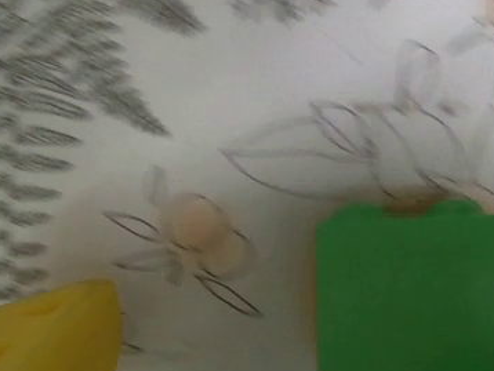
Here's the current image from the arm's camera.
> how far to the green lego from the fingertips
roughly 2.6 cm
